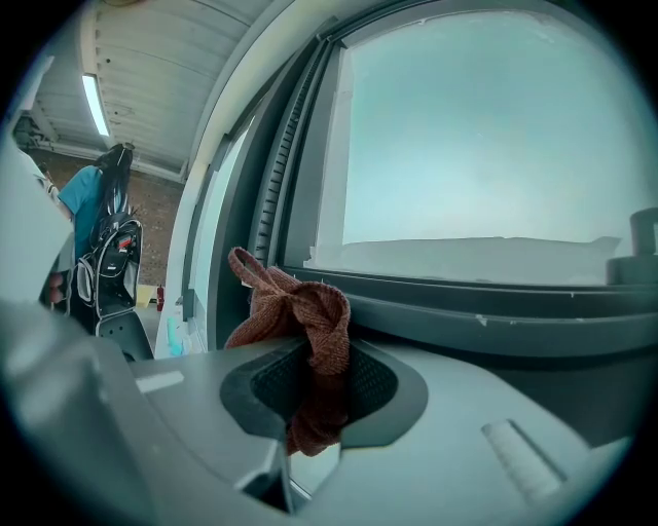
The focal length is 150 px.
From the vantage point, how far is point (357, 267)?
183mm

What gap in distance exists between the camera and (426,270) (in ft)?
0.438

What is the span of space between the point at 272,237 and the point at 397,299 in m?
0.156

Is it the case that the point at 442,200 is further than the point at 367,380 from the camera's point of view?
Yes

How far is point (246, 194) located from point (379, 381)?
0.239m

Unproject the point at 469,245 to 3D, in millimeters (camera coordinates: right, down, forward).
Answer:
(126, -11, 111)

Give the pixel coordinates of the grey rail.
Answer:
[495, 307]

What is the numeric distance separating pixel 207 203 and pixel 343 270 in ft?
6.136

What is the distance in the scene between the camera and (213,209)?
107.7 cm

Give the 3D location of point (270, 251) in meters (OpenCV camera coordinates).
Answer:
(-0.071, -0.008, 0.184)

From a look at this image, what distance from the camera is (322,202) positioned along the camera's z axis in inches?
9.20

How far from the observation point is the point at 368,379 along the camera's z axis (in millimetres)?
71

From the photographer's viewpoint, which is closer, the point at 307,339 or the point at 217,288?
the point at 307,339

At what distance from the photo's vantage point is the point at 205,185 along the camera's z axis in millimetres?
1471

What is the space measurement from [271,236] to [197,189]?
297.3 centimetres

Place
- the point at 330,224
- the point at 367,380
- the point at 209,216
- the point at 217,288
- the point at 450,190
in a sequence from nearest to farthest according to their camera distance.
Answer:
1. the point at 367,380
2. the point at 450,190
3. the point at 217,288
4. the point at 330,224
5. the point at 209,216

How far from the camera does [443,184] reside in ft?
0.424

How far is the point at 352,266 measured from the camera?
0.188m

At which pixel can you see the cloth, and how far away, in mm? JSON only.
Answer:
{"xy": [300, 307], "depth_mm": 93}
